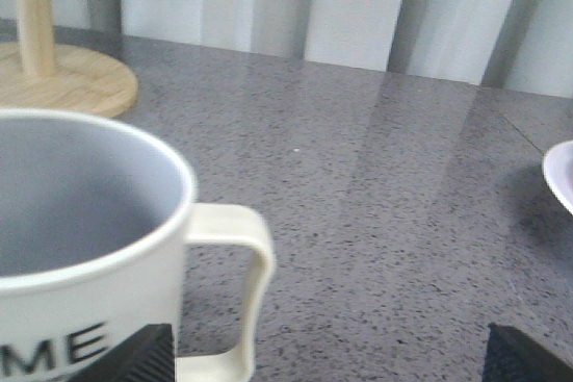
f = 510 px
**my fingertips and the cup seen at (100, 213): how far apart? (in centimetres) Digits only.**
11.2

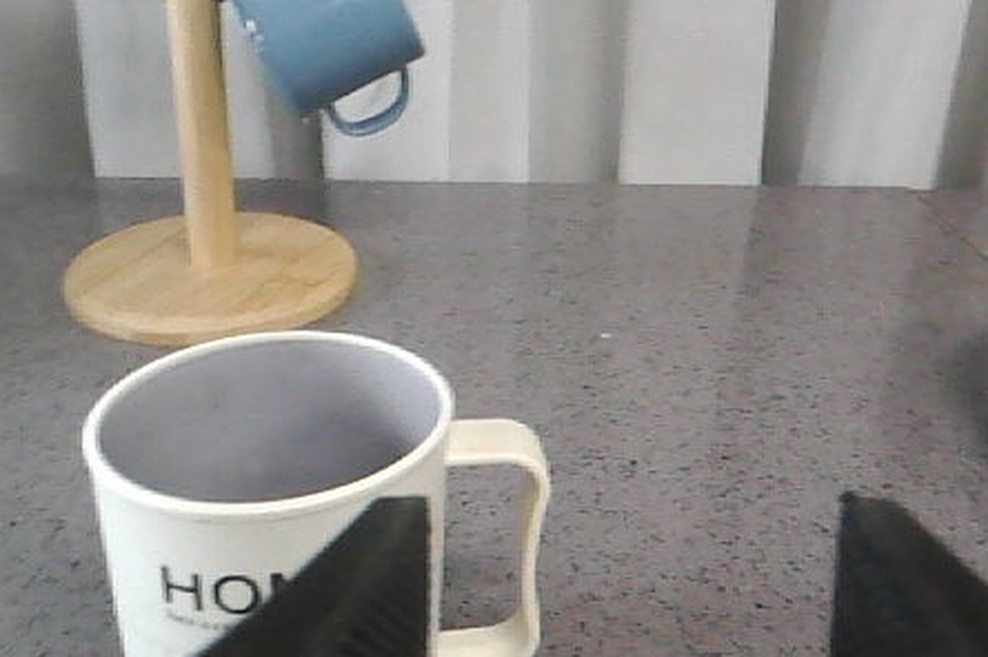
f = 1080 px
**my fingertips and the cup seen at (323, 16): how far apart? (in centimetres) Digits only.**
41.3

